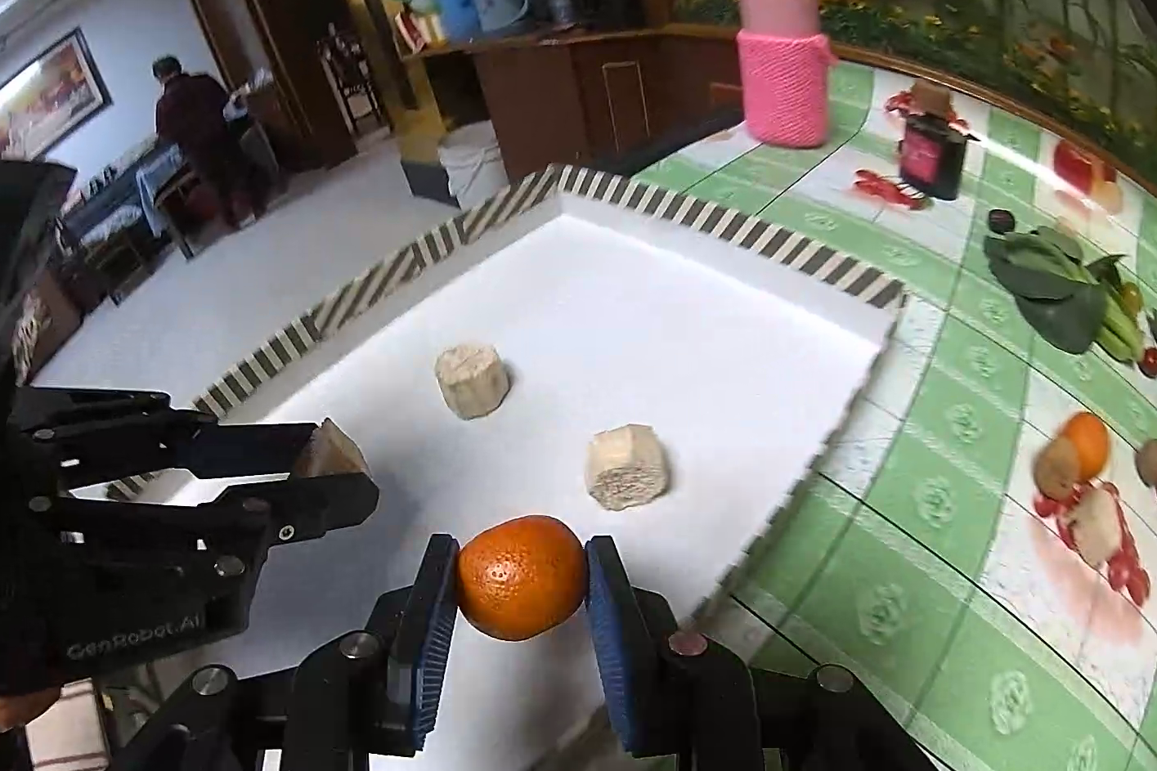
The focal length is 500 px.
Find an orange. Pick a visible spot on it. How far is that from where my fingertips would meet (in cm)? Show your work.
Where the fingertips would meet: at (522, 559), depth ≈ 12.9 cm
Orange: at (525, 567), depth ≈ 10.4 cm
Forward = object depth − fingertip depth = 10.4 − 12.9 = -2.5 cm
Right of the fingertips ≈ 0.0 cm
Down from the fingertips ≈ -0.5 cm
Distance = √(forward² + right² + down²) = √((-2.5)² + 0.0² + (-0.5)²) = 2.5 cm
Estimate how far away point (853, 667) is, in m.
0.12
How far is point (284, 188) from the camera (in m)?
3.21
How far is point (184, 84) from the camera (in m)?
2.07
